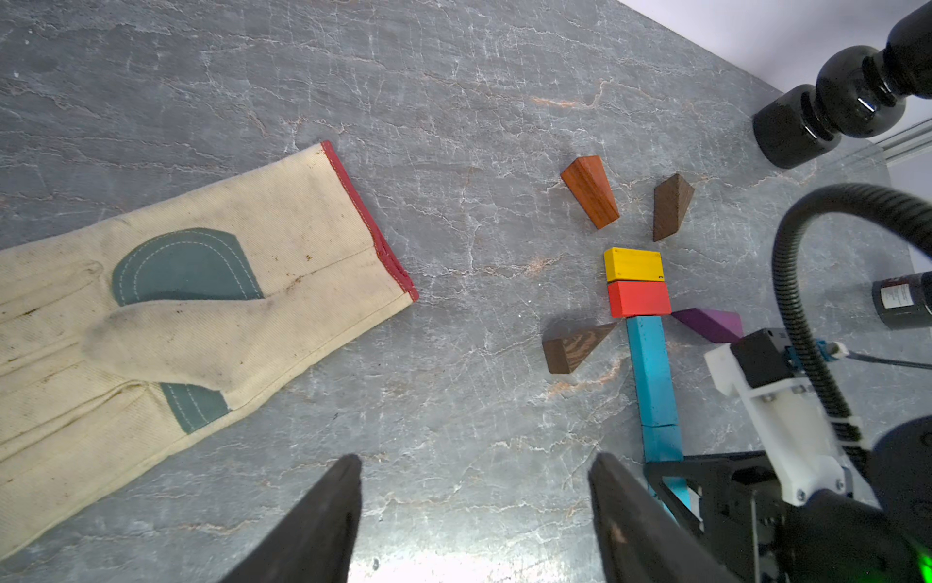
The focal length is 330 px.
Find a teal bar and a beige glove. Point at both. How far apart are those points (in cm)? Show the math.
Teal bar: at (653, 373), depth ≈ 29.3 cm
Beige glove: at (202, 312), depth ≈ 19.0 cm
Difference across the image ≈ 32.5 cm
Depth difference = 29.3 - 19.0 = 10.3 cm
Distance = √(difference across the image² + depth difference²) = √(32.5² + 10.3²) = 34.1 cm
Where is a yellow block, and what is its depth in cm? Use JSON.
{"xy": [634, 264], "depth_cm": 31.4}
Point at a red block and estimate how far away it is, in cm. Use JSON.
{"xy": [637, 298], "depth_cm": 30.6}
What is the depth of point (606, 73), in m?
0.383
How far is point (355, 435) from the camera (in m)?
0.221
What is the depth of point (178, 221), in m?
0.206
